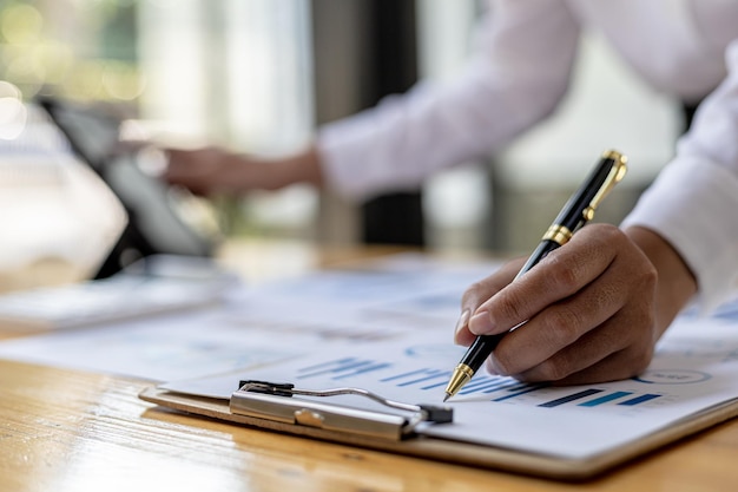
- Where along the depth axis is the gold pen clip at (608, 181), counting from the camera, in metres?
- roughly 0.733 m
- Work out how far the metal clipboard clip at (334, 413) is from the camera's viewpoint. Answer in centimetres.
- roughly 62.9 cm
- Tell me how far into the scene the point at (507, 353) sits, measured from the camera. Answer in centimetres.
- roughly 67.3 cm
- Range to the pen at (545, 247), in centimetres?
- roughly 71.6 cm
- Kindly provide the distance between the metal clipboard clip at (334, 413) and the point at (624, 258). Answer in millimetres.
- roughly 160 mm
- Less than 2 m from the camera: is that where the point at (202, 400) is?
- yes
